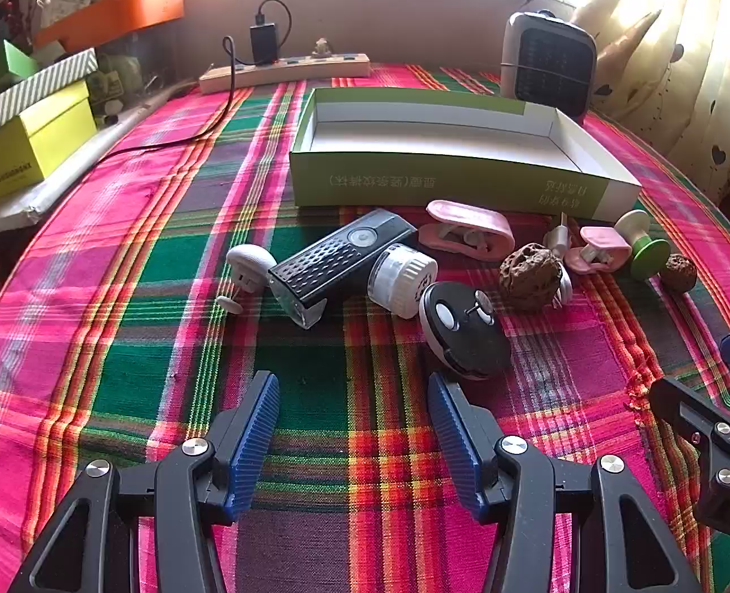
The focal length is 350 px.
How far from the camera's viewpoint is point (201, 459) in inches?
2.73

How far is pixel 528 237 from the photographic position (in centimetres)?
18.9

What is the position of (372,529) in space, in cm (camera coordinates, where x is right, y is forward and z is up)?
(0.3, 9.3, -7.4)

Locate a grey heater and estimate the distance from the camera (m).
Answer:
(547, 60), 0.287 m

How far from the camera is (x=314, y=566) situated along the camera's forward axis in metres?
0.084

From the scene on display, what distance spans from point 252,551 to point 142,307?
0.127 meters

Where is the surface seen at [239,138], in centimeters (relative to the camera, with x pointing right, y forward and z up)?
(-11.3, 27.9, 14.4)

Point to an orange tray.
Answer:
(116, 15)

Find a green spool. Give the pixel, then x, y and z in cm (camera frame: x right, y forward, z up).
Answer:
(646,246), at (16.4, 15.2, 2.8)

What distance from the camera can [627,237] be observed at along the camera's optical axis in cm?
16.8

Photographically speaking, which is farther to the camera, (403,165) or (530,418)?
(403,165)

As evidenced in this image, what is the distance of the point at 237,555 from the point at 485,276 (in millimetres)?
161

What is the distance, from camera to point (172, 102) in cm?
40.8

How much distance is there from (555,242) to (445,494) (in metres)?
0.139

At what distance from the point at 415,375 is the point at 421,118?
9.94 inches

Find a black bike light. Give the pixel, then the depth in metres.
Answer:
[347,257], 0.141 metres

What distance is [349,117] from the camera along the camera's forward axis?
28.7 cm

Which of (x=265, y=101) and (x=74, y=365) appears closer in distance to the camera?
(x=74, y=365)

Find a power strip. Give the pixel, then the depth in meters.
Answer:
[285,68], 0.412 meters

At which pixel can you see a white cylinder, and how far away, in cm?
(404,277), 13.1 cm

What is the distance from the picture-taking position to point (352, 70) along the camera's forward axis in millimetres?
422

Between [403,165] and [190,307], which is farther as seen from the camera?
[403,165]

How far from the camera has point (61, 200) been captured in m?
0.226
